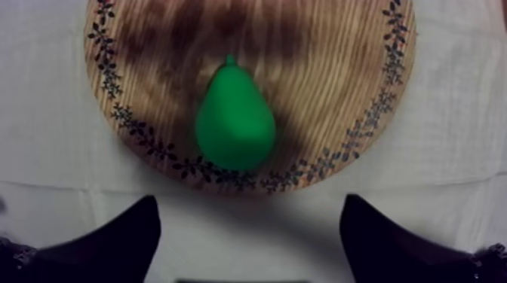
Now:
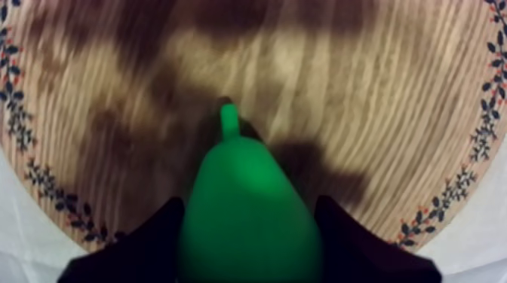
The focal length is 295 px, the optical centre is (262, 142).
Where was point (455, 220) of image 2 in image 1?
[396, 135]
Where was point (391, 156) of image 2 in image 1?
[327, 84]
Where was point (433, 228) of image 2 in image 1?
[372, 134]
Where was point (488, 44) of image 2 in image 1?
[383, 11]
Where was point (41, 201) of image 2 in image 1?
[120, 130]
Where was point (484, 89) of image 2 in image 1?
[386, 38]
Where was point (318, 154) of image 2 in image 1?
[282, 85]
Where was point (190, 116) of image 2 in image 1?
[212, 69]
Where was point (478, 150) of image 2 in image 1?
[392, 78]
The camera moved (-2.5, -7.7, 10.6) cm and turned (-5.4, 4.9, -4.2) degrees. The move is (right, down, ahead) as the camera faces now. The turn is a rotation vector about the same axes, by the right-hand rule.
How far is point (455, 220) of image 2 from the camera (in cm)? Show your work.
In image 1: (396, 135)
Lens distortion: too large to triangulate
Depth by eye ≈ 16.7 cm
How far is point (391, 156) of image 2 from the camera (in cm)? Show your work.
In image 1: (327, 84)
Lens distortion: too large to triangulate
Depth by eye ≈ 13.9 cm
